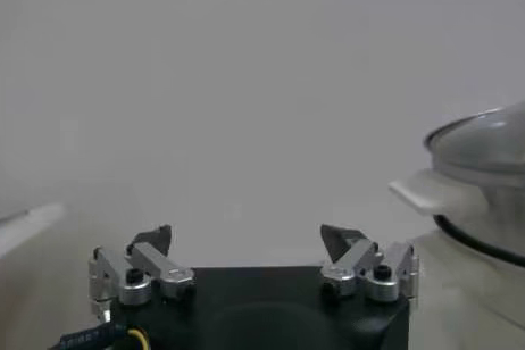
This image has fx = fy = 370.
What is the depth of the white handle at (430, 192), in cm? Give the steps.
Physical size ≈ 6.8 cm
Edge pixels: (393, 192), (481, 192)
Size in the image = 481 - 393 = 88 px
Distance = focal length * physical size / size in the image = 370 * 6.8 / 88 = 28.6 cm
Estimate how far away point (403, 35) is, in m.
0.585
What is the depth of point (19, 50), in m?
0.633
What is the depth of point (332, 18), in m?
0.590
